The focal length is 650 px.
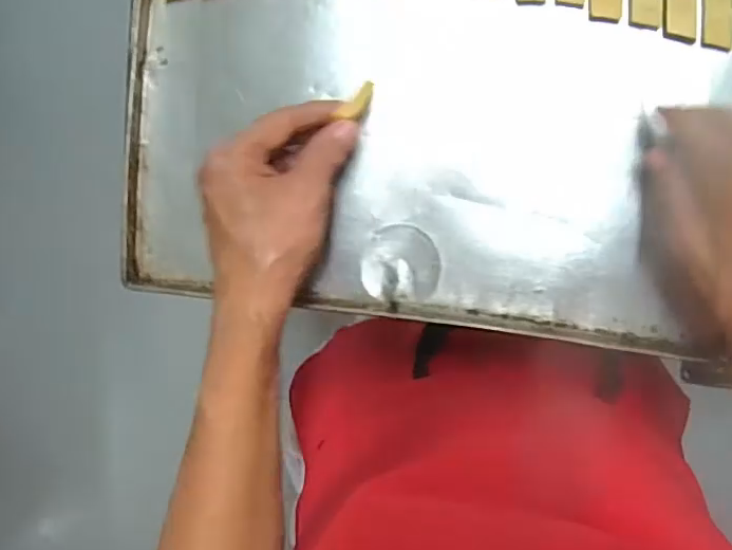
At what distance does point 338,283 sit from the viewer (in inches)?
18.09

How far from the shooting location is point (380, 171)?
1.480ft

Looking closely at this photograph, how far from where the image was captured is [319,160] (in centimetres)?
37.9

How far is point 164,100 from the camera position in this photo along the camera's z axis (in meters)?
0.446

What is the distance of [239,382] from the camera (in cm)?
35.8
